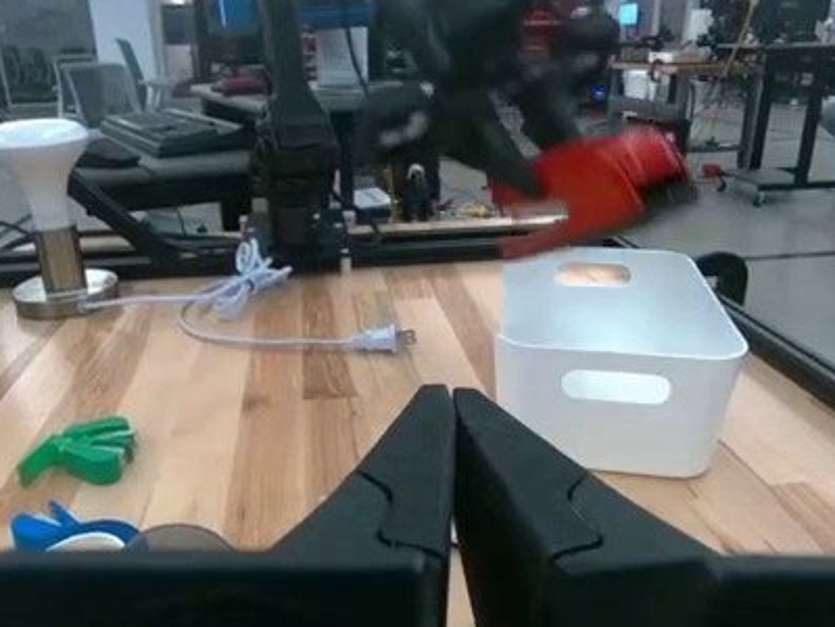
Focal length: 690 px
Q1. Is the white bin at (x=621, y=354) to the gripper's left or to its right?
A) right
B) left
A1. A) right

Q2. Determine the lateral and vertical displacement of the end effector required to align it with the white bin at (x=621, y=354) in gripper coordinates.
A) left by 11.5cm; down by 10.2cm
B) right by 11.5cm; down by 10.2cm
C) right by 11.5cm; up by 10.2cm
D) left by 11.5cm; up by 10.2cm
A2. B) right by 11.5cm; down by 10.2cm

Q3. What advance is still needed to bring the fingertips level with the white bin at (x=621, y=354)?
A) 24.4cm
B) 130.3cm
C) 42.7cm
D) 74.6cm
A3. A) 24.4cm

